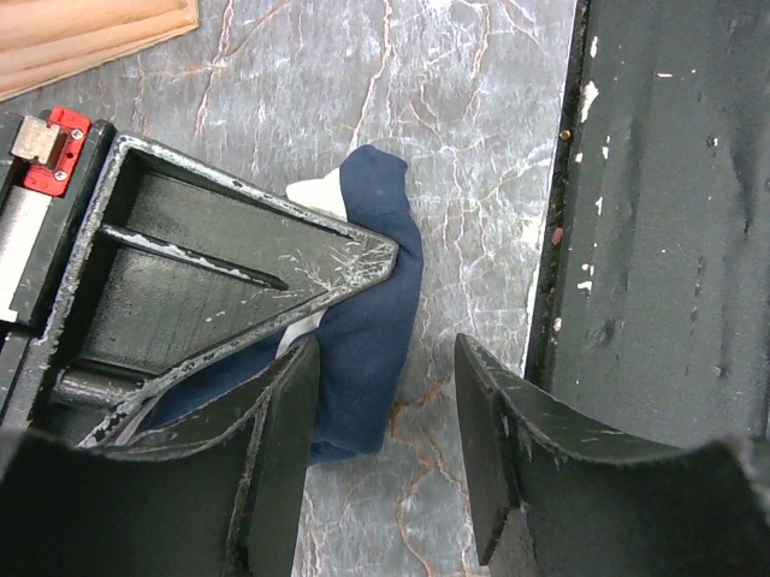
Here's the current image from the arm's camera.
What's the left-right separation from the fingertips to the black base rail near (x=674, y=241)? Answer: Right by 0.086 m
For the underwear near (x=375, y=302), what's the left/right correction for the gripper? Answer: Left by 0.003 m
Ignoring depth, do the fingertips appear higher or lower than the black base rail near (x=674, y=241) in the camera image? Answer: Lower
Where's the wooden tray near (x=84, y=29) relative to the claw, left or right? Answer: Left
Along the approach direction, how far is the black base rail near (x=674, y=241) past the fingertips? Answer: 0.019 m
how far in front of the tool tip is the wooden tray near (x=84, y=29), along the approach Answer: 0.122 m
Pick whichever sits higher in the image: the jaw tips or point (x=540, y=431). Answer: The jaw tips
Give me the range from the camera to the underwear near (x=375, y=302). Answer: 0.149 m
